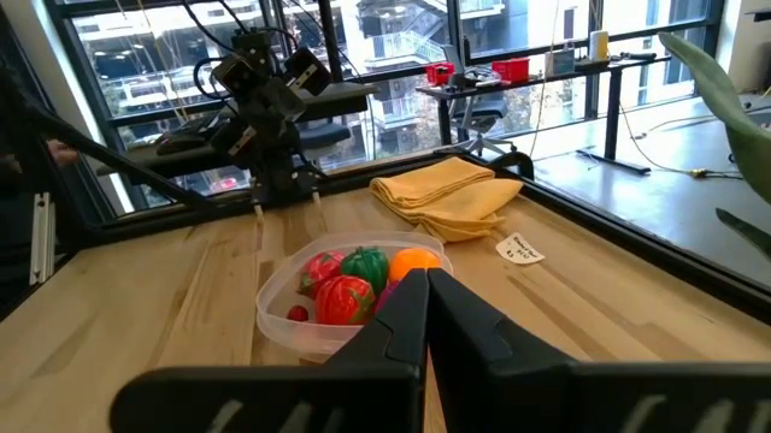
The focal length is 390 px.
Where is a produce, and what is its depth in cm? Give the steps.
Position in the image: (346, 295)
Edge pixels: (316, 300), (375, 300)
Apparent span = 375 − 316 = 59 px
Actual span ≈ 5.3 cm
Depth = focal length × actual span ÷ apparent span = 390 × 5.3 ÷ 59 = 35.0 cm
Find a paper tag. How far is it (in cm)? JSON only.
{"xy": [515, 248], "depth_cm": 47.7}
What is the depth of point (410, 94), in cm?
369.9
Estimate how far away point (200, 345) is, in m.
0.387
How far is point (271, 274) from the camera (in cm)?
50.5
